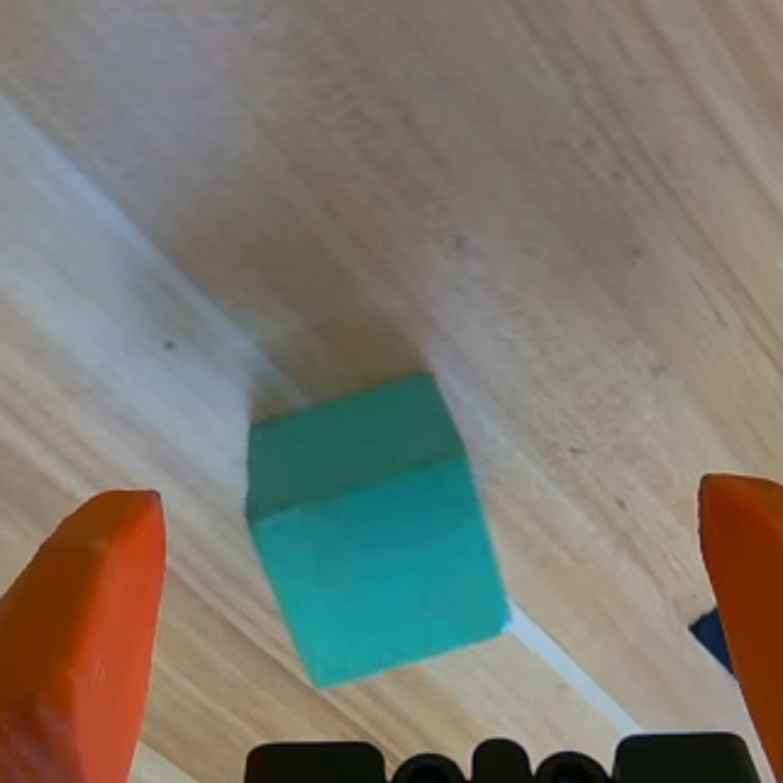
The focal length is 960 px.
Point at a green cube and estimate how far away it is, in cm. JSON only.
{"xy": [371, 525], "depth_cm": 16.9}
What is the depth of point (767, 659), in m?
0.118
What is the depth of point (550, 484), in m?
0.216
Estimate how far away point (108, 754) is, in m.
0.112
